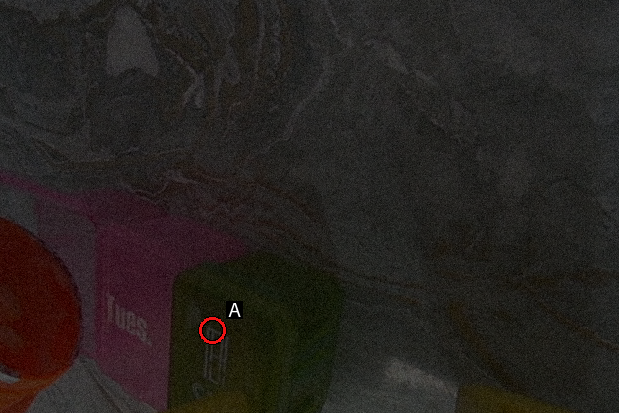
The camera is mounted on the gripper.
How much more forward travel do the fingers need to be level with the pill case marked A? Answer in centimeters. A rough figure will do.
1 centimeter
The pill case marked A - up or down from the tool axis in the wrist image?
up
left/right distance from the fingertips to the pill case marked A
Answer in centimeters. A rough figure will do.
left 3 centimeters
